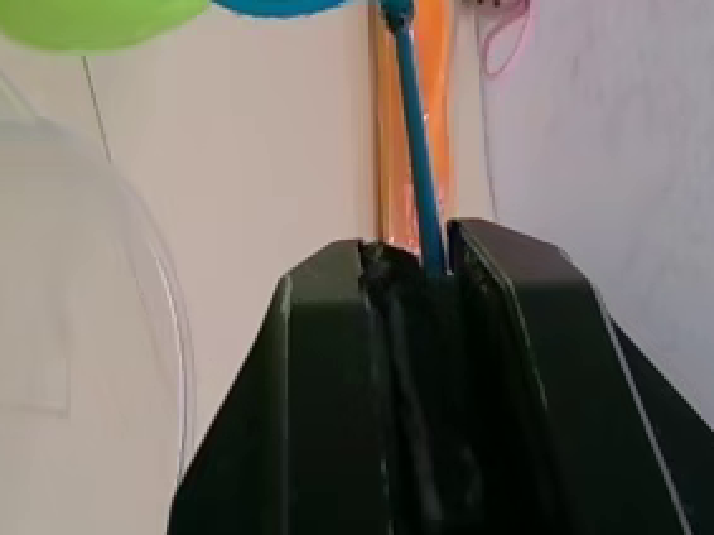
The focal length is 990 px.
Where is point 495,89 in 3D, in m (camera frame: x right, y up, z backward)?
(0.104, 0.134, -0.738)

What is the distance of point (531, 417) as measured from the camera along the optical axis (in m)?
0.063

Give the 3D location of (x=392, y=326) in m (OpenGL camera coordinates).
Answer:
(0.003, -0.005, -0.078)

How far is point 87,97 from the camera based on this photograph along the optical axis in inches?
11.48

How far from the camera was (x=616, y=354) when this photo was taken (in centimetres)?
6.9

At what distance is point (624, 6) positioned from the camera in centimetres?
69.1

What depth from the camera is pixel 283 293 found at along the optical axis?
0.078 meters

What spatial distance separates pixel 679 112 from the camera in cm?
70.9

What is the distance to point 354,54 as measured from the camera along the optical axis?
474mm

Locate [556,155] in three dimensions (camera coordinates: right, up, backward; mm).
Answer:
(152, 87, -758)

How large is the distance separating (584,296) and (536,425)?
0.014 m

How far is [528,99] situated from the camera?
2.422ft

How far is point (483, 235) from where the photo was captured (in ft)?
0.285
